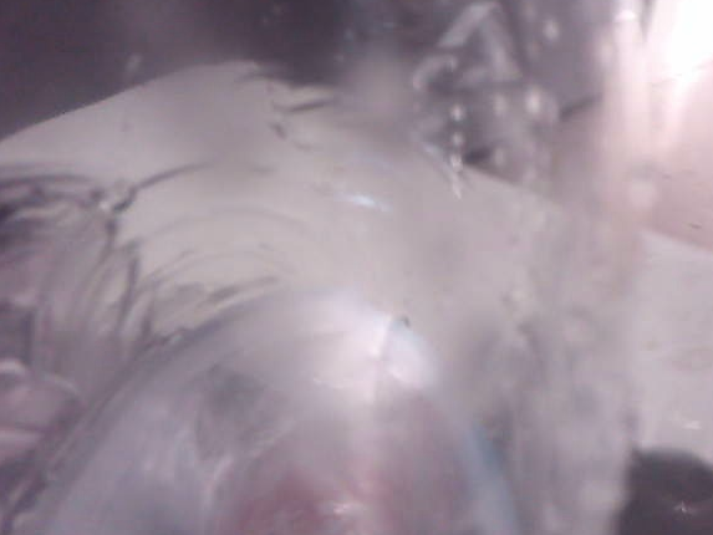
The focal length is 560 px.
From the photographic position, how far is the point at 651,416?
0.22 meters

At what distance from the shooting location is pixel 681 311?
0.26m

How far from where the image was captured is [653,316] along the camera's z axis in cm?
25.8

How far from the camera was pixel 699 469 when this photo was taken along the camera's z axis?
0.658 ft
